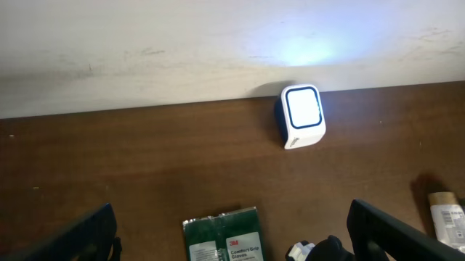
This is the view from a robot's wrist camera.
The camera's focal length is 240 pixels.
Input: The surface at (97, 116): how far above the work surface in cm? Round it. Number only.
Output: 0
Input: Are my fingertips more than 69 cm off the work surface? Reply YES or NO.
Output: NO
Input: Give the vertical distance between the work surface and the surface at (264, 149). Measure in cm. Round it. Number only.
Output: 0
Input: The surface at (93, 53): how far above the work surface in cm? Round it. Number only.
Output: 18
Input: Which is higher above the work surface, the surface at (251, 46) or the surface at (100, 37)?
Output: surface at (100, 37)
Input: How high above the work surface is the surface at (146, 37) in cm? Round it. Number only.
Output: 21
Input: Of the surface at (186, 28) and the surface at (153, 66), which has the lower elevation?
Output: surface at (153, 66)
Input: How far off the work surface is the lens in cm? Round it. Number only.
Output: 49
